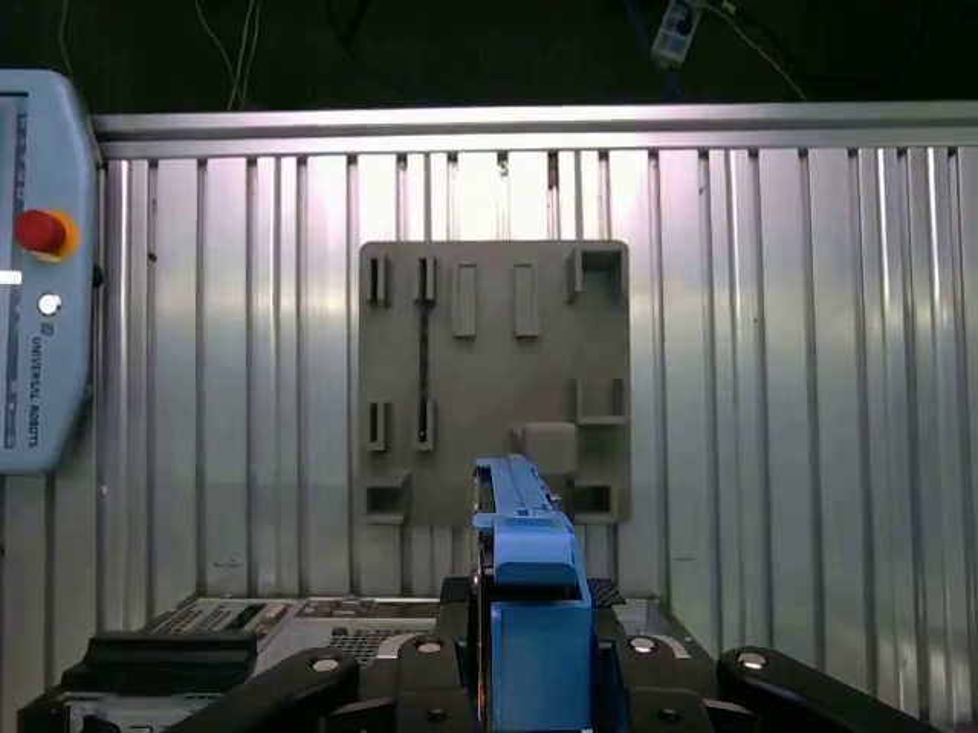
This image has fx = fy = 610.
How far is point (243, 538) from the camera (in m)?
0.47
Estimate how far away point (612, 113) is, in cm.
48.1
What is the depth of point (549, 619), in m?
0.13
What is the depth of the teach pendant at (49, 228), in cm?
45.0
